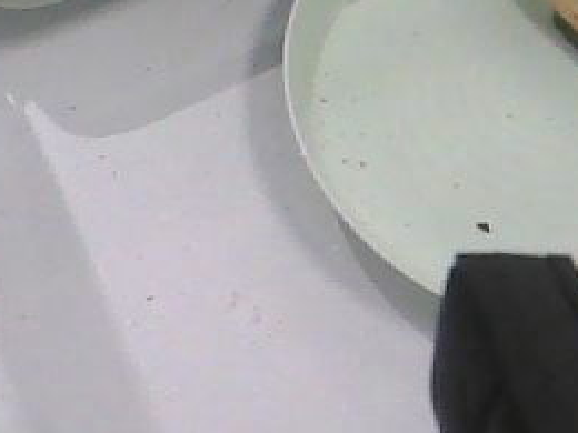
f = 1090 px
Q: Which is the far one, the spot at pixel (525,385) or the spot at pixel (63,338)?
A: The spot at pixel (63,338)
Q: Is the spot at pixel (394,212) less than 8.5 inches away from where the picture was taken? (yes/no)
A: No
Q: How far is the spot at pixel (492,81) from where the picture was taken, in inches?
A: 15.1 inches
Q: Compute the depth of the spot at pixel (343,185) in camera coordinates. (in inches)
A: 14.5 inches
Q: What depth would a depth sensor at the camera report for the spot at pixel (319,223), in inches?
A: 14.5 inches
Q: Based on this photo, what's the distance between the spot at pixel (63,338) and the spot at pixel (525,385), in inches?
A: 10.9 inches
